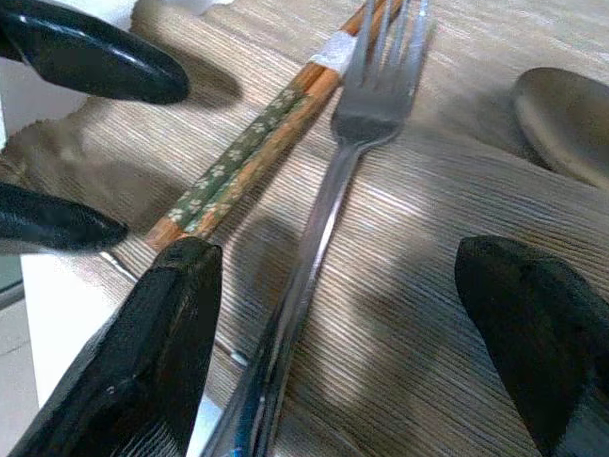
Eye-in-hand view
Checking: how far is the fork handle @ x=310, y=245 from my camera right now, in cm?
Roughly 11.7 centimetres.

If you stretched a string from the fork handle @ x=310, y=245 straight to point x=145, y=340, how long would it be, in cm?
Roughly 6.2 centimetres.

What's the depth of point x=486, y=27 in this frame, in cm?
Roughly 17.1 centimetres.

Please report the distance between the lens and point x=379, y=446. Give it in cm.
Roughly 9.0 centimetres.

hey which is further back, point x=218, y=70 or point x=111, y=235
Point x=218, y=70.

